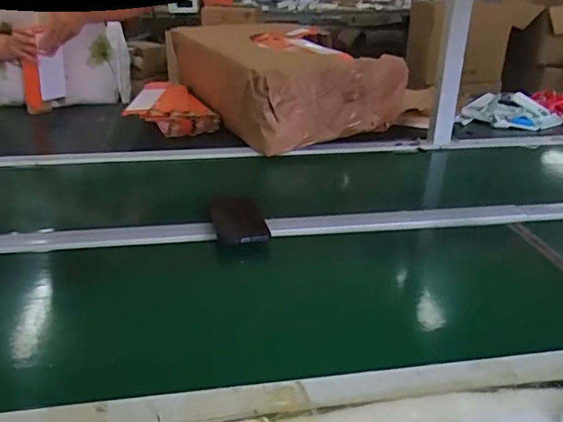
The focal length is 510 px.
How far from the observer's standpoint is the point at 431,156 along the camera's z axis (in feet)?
3.807

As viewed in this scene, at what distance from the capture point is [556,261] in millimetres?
725

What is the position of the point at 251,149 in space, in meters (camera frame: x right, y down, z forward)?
(-0.063, -0.130, 1.093)

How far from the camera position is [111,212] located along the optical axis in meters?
1.739

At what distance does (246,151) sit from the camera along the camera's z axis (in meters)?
1.092

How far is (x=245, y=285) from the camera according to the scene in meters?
0.655

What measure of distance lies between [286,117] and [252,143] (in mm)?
107

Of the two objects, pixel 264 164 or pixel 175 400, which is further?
pixel 264 164

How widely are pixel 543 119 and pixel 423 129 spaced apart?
378 millimetres

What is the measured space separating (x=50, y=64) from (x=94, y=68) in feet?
0.508

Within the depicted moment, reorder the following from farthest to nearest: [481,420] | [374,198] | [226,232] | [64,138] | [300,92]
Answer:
[64,138]
[374,198]
[300,92]
[226,232]
[481,420]

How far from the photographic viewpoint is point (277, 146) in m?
1.044

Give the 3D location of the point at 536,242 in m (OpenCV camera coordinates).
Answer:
(0.384, 0.047, 0.773)

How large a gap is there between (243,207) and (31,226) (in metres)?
0.997

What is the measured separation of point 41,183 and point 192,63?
55.5 cm

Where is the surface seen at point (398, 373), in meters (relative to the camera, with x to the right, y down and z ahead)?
(0.119, 0.165, 0.524)

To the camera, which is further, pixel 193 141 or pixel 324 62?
pixel 193 141

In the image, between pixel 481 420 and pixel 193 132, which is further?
pixel 193 132

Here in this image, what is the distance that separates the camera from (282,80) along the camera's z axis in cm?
100.4

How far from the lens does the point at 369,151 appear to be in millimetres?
1119

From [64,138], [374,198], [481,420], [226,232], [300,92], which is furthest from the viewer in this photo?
[64,138]

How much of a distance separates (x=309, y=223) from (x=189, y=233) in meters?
0.185

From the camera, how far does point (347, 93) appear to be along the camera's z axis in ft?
3.529
